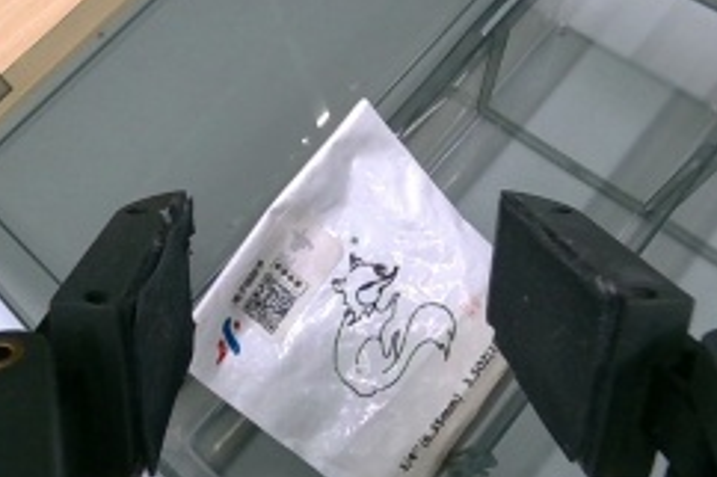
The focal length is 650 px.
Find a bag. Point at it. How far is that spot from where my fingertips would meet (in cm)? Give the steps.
Where the fingertips would meet: at (359, 254), depth: about 11.2 cm
Bag: at (342, 342), depth: about 16.0 cm
Ahead = object depth - fingertip depth = 16.0 - 11.2 = 4.8 cm
Right of the fingertips: about 0.0 cm
Down from the fingertips: about 2.3 cm
Distance = sqrt(ahead^2 + right^2 + down^2) = sqrt(4.8^2 + 0.0^2 + 2.3^2) = 5.3 cm
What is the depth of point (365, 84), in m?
0.219
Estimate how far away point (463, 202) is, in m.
0.202
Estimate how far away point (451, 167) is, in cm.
20.7
